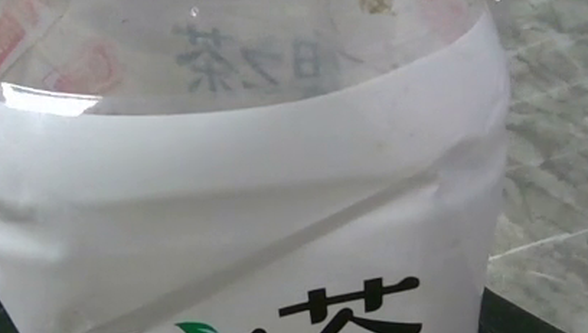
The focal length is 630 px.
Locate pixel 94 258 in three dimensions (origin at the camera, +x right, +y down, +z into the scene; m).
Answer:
(-0.021, 0.010, 0.067)

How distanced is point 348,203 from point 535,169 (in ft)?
0.944

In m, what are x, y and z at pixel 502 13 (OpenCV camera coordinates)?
(0.117, -0.086, 0.351)

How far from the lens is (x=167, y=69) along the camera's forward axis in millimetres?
66

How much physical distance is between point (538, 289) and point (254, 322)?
0.910 ft

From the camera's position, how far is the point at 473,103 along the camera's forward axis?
68 millimetres

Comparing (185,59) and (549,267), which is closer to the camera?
(185,59)

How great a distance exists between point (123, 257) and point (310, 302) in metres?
0.021

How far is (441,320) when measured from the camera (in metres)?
0.075

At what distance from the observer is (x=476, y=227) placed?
0.073 m

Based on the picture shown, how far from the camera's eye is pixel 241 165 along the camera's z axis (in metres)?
0.062

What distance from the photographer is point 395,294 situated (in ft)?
0.231

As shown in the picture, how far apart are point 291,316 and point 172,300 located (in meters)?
0.013

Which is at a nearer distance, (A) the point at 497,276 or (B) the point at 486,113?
(B) the point at 486,113

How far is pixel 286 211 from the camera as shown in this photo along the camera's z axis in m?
0.064

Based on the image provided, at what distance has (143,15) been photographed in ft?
0.223

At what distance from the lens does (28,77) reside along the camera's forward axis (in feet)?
0.224

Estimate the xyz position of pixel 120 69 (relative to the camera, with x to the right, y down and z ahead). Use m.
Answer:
(-0.018, -0.010, 0.066)

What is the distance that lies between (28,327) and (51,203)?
2.0cm
